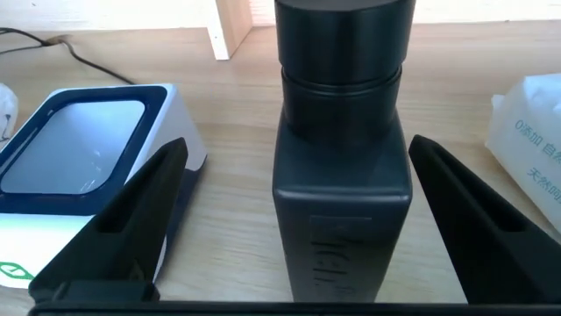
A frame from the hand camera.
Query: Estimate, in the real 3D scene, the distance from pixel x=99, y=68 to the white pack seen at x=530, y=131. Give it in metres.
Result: 0.438
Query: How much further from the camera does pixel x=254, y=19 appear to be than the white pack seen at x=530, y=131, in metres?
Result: 0.240
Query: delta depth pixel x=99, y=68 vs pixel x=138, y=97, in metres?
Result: 0.178
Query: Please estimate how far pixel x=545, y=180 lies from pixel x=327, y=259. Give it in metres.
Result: 0.152
